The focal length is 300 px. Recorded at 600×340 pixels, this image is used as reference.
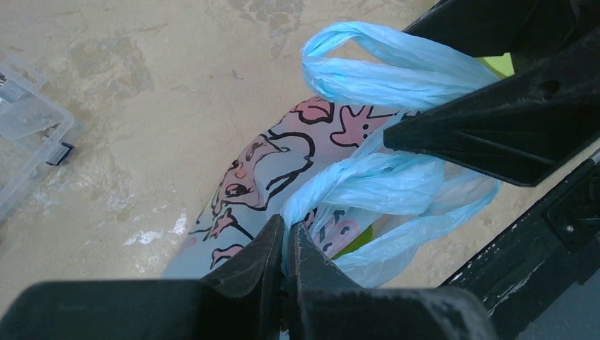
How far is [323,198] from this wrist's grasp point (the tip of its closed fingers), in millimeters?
21

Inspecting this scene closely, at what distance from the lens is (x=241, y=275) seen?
0.255 ft

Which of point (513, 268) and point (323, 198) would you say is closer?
point (323, 198)

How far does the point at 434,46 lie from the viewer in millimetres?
160

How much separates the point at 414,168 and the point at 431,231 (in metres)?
0.05

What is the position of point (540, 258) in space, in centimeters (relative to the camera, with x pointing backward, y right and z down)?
(-41.6, 32.6, 11.8)

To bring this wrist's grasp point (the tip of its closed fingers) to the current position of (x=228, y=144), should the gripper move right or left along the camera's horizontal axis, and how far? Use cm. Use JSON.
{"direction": "left", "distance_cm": 8.3}

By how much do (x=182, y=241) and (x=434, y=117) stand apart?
297mm

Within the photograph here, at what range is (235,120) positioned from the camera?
1.211 ft

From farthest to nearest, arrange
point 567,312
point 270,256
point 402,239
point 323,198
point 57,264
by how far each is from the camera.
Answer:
1. point 567,312
2. point 57,264
3. point 402,239
4. point 323,198
5. point 270,256

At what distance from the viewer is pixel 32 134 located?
29.4cm

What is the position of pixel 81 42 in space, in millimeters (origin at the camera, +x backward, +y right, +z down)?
(-347, -258, -151)

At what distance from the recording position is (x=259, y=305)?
6.4 cm

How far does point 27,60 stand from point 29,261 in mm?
219

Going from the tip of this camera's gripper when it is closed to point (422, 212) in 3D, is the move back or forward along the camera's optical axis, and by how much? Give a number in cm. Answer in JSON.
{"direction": "forward", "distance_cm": 2.9}

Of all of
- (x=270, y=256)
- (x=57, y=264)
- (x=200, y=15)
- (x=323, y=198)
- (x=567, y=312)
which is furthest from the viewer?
(x=567, y=312)

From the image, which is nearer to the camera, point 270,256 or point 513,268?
point 270,256

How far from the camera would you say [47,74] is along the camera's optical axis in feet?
1.10

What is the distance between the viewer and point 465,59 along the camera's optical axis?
0.16 meters

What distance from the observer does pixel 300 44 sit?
0.40 meters

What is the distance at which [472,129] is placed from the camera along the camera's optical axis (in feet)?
0.47

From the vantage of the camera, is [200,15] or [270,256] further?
[200,15]

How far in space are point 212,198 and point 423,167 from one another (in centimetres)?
24.7

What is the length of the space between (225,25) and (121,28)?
0.12 m

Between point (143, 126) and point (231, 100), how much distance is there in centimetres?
10.5

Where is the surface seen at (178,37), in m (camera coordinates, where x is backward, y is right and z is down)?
(-0.368, -0.154, -0.164)

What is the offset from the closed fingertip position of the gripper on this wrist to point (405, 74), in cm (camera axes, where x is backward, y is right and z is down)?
(0.0, 5.7, -7.3)
